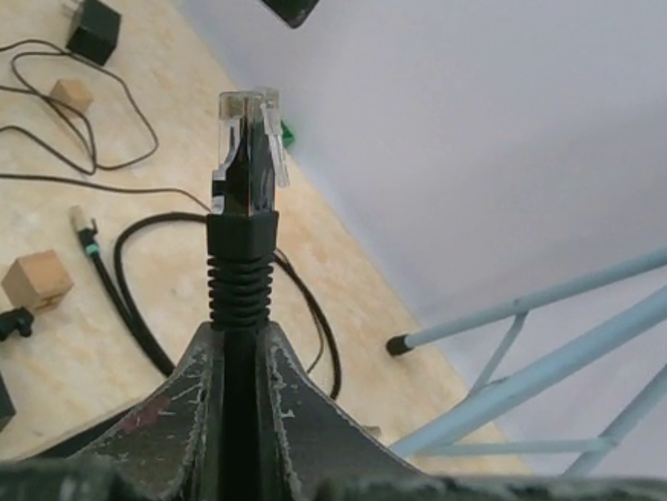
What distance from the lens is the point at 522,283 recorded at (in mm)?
745

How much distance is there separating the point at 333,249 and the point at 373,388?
0.577 feet

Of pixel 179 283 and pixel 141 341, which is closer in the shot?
pixel 141 341

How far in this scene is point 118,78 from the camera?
2.190 feet

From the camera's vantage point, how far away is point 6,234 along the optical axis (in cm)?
44.9

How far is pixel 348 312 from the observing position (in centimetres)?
68.8

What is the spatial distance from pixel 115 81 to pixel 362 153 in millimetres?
303

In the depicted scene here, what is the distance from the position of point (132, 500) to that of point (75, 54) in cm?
68.5

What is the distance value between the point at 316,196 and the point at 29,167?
36.5 cm

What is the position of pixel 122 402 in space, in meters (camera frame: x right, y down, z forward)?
(-0.142, 0.102, 0.431)

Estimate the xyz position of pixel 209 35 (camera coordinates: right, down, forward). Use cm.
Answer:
(-16.9, -29.1, 87.9)

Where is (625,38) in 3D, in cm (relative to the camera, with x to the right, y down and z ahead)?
(27.6, -20.2, 65.7)

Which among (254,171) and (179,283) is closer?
(254,171)

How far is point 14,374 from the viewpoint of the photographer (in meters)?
0.389

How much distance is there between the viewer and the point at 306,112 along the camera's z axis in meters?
0.833

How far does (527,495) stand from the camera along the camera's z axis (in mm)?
35

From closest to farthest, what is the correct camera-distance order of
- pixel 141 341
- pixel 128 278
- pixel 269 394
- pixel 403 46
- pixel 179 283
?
pixel 269 394
pixel 141 341
pixel 128 278
pixel 179 283
pixel 403 46

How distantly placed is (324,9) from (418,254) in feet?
1.033

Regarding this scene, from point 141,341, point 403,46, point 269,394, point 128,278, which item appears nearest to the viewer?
point 269,394

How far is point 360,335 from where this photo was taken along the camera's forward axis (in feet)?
2.217

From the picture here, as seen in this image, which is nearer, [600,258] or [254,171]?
[254,171]

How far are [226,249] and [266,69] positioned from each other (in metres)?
0.773

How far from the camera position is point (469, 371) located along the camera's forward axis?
2.525 ft
